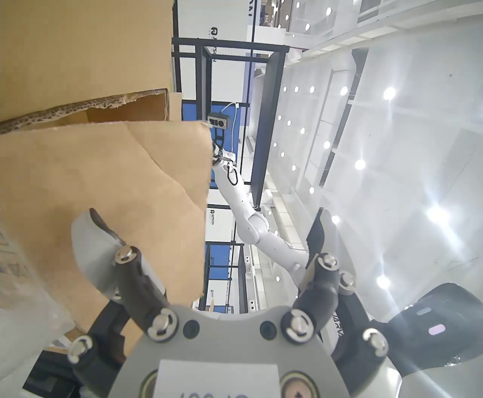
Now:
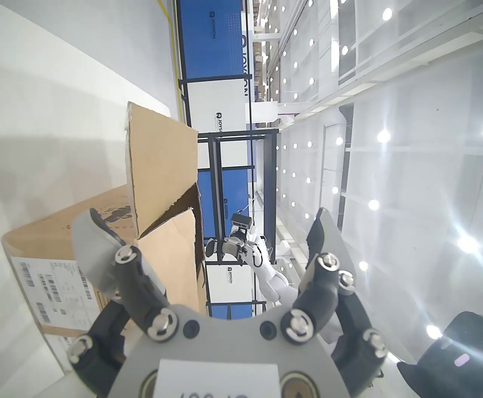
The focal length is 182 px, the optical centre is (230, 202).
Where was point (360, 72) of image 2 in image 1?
[383, 12]
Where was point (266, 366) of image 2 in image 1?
on the gripper
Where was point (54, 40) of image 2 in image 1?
out of view
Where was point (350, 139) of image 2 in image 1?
[355, 90]
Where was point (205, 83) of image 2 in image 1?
out of view
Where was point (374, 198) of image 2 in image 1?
[362, 157]
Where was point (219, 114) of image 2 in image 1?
[214, 29]
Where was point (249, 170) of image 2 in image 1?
[243, 109]
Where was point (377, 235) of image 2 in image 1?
[356, 195]
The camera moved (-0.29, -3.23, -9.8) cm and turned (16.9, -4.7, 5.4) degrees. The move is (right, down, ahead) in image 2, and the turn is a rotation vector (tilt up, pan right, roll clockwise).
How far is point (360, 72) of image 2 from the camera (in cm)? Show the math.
Same point in image 1: (383, 12)
Lens distortion: too large to triangulate
Depth ≈ 373.0 cm
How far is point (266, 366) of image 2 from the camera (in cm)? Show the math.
Same point in image 1: it moves with the camera, so can't triangulate
Depth ≈ 4.7 cm
